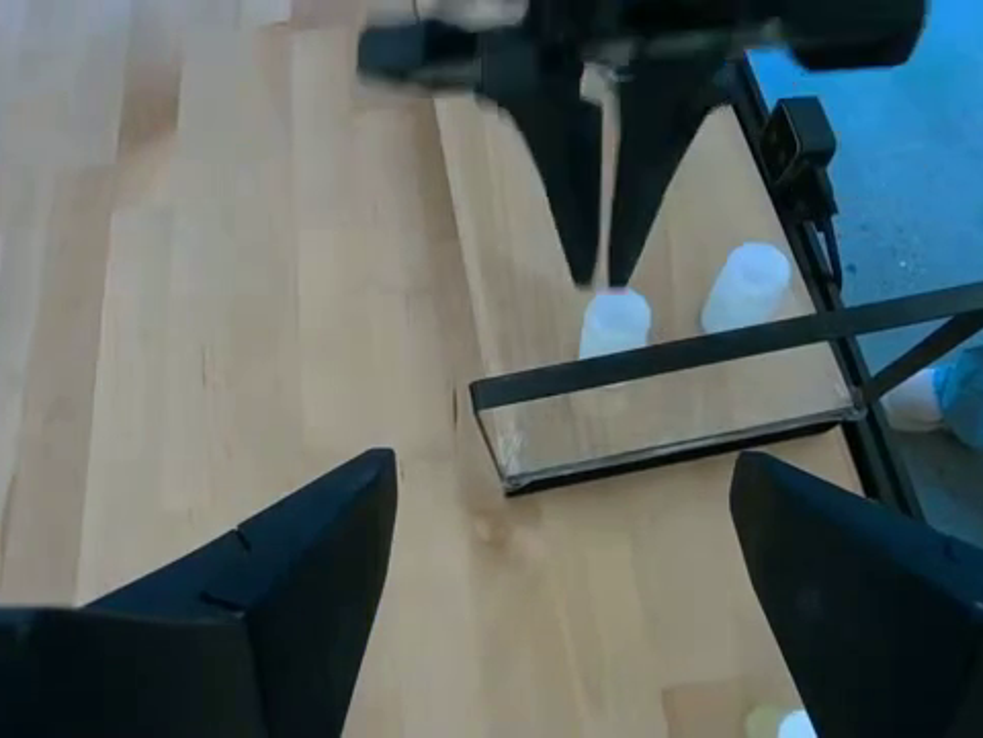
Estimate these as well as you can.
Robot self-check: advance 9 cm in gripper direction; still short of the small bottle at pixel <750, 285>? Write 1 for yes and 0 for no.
1
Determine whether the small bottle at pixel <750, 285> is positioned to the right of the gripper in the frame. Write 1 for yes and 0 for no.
1
